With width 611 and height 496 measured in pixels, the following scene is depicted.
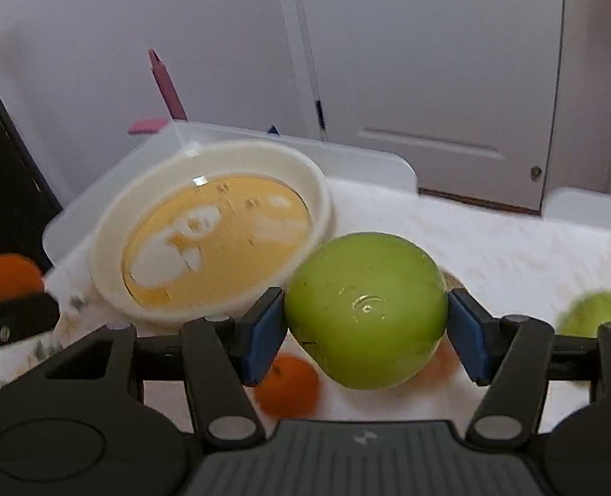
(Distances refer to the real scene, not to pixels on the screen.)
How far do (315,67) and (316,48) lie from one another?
6.5 cm

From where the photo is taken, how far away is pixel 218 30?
1.07 metres

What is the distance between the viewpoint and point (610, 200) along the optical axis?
0.26 metres

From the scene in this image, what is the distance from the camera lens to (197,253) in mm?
357

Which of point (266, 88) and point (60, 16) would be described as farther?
point (266, 88)

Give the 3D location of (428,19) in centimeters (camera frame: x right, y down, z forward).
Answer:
(31.6, -60.4, 105.6)

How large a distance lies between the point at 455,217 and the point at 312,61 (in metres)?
1.17

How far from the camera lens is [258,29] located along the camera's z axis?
119.5 cm

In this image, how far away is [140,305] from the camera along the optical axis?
0.32 metres

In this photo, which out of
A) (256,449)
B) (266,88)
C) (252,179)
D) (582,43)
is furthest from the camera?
(266,88)

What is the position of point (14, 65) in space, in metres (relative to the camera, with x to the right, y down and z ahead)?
(-0.550, -0.309, 0.658)

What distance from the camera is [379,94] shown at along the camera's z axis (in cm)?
131.4

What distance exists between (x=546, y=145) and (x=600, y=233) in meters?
1.00

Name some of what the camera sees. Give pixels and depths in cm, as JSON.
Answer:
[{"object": "green apple", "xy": [365, 308], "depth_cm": 11.8}, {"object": "white table", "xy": [509, 236], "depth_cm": 30.7}]

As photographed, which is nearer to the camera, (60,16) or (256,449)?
(256,449)

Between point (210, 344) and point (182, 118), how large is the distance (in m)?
0.59

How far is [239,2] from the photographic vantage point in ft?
3.58

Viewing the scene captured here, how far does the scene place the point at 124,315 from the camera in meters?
0.33
